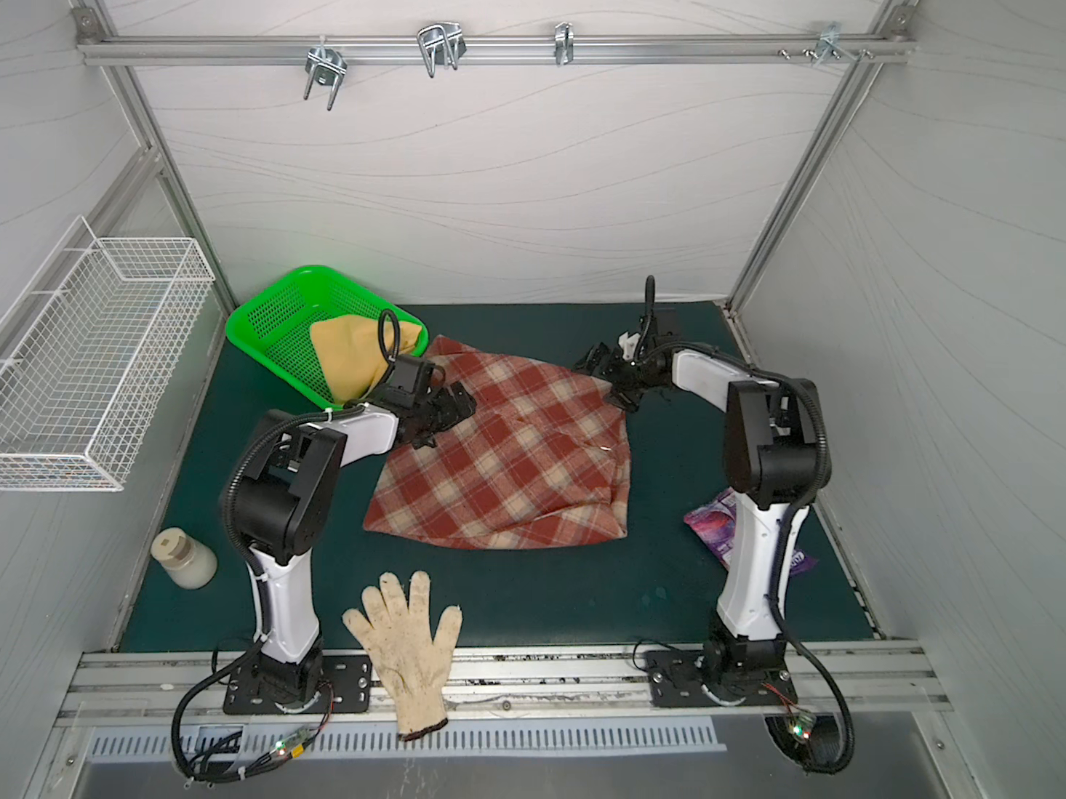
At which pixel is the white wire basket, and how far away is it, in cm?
(62, 390), 69.6 cm
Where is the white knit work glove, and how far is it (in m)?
(411, 657), 0.768 m
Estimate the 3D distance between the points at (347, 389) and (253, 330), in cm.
28.4
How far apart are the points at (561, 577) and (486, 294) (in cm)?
64.1
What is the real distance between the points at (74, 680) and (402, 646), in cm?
46.6
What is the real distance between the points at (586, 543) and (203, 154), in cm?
96.1
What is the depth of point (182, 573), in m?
0.797
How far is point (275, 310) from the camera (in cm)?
116.0
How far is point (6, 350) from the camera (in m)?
0.630
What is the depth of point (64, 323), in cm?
71.0
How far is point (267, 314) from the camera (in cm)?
114.3
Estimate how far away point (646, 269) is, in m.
1.199
